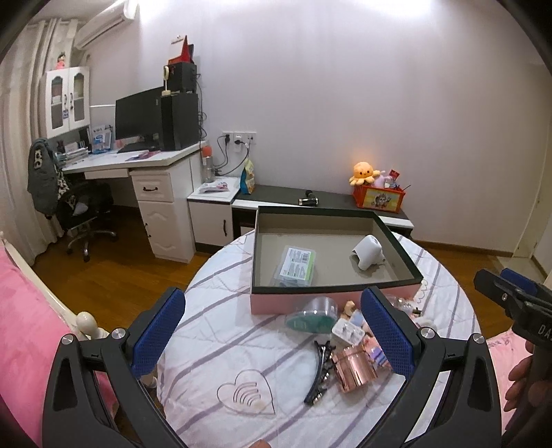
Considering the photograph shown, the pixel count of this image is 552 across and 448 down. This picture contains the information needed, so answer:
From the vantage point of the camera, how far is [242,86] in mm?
1206

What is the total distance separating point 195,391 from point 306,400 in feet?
0.422

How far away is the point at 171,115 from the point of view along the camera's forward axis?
3.429 feet

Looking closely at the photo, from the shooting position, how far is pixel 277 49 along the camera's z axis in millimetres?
1040

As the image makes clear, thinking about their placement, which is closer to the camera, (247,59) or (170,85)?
(170,85)

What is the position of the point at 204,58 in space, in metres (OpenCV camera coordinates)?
(-0.471, -1.192, 1.105)

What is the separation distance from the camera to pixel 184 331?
25.5cm

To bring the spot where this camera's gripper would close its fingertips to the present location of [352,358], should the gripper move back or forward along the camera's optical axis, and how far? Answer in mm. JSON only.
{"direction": "forward", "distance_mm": 67}

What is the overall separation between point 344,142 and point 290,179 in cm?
47.1

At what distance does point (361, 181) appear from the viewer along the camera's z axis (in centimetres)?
123.9

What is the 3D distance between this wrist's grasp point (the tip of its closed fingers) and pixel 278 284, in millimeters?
186

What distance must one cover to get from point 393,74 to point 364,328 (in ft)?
5.128

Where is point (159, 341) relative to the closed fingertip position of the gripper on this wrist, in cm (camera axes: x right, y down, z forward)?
(-4.7, 1.4, -5.8)

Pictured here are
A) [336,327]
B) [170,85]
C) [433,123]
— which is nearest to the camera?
[336,327]

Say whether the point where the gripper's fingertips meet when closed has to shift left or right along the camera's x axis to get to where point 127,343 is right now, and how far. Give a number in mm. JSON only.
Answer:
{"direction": "left", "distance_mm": 53}

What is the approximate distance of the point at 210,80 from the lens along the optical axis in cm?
119.4

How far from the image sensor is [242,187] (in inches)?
54.73

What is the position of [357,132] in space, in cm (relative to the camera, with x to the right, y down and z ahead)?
(58.6, -64.0, 126.2)

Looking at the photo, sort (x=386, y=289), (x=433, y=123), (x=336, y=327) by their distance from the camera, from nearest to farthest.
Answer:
(x=336, y=327), (x=386, y=289), (x=433, y=123)

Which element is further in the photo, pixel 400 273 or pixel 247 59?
pixel 247 59

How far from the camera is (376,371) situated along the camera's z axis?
0.206 meters

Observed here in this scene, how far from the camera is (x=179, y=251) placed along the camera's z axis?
1329mm

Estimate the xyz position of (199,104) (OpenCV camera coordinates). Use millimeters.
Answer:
(-514, -875, 1288)

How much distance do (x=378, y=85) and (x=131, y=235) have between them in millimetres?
2261

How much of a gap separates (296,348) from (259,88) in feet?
4.750

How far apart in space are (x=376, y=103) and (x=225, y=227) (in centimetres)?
133.0

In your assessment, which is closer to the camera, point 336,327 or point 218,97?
point 336,327
